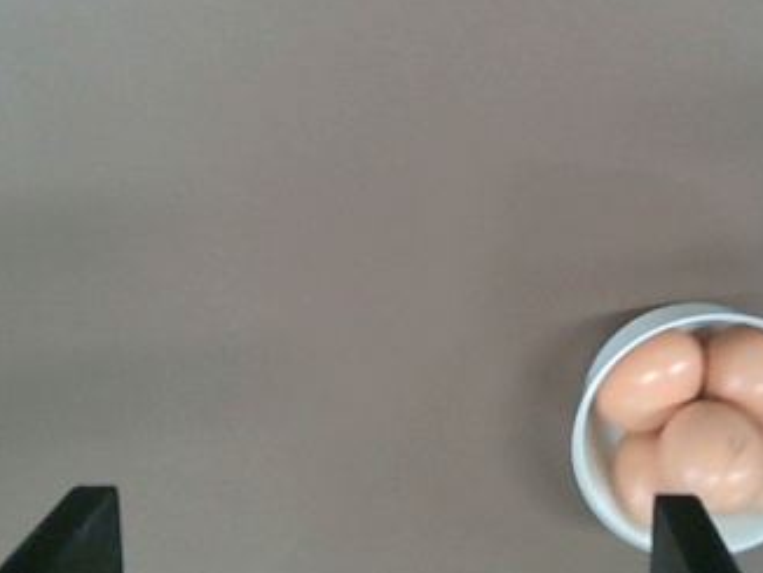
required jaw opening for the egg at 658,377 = 33mm
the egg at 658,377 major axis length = 53mm
